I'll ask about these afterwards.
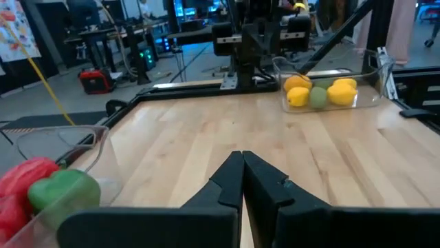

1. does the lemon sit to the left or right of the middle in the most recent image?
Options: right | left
right
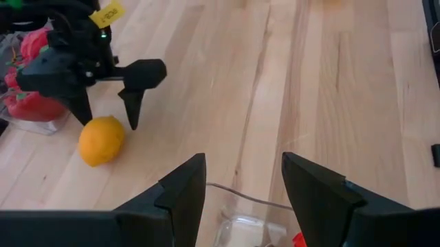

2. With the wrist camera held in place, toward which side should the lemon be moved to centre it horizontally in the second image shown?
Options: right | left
right
